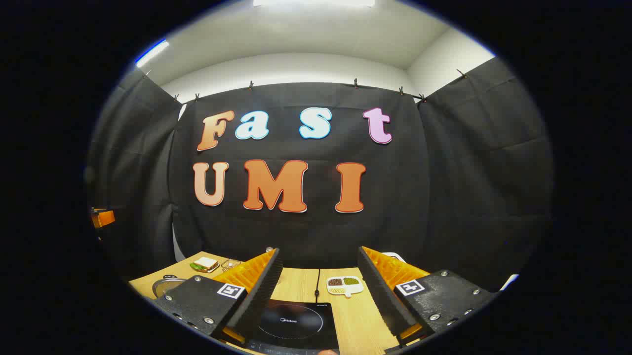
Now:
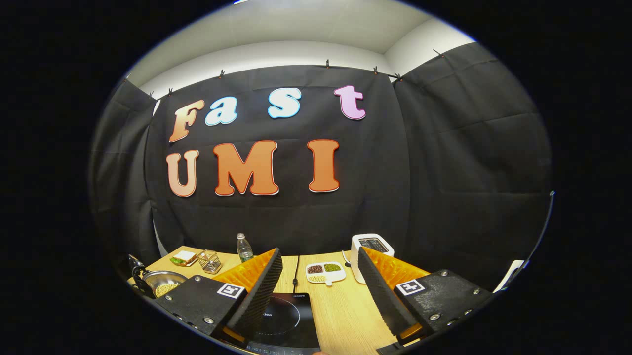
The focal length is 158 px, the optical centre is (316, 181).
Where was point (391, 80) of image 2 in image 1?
[415, 101]
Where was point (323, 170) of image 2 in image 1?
[350, 192]
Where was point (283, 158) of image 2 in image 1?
[313, 179]
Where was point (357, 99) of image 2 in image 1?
[384, 123]
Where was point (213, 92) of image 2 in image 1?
[243, 104]
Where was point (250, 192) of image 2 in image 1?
[278, 208]
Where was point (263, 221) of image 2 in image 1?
[289, 236]
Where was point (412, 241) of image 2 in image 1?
[426, 260]
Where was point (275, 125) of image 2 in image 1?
[306, 146]
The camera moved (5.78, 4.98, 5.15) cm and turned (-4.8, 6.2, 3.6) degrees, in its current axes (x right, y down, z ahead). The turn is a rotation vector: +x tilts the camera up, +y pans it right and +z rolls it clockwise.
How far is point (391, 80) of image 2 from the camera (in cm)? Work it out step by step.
Same point in image 1: (415, 101)
Lens distortion: too large to triangulate
Depth ≈ 88.3 cm
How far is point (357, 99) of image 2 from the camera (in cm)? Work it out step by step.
Same point in image 1: (384, 123)
Lens distortion: too large to triangulate
Depth ≈ 82.7 cm
